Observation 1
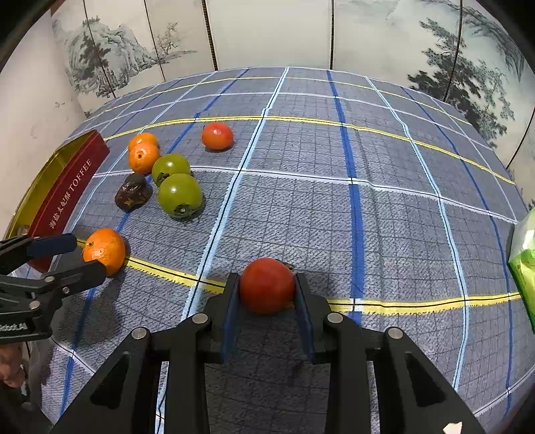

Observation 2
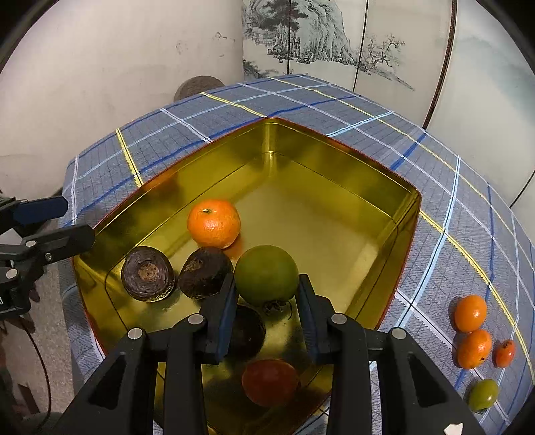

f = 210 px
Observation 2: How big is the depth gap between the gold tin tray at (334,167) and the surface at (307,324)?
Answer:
0.112 metres
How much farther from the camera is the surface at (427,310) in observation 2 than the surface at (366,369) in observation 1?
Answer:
0.078 metres
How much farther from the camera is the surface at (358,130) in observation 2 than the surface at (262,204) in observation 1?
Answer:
0.129 metres
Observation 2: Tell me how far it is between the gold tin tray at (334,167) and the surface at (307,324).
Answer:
0.161 metres
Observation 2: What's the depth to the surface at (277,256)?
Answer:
0.104 metres
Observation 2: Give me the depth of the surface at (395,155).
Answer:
0.258 metres
